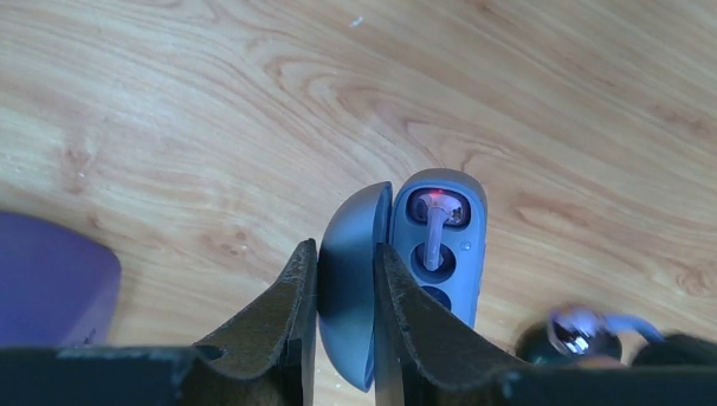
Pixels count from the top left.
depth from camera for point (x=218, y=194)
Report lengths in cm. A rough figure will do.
27
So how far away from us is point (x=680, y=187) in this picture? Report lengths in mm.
303
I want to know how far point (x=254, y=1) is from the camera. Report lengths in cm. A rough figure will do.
24
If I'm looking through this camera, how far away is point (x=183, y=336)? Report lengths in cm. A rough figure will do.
31
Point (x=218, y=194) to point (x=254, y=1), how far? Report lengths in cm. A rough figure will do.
10
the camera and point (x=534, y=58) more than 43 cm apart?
No
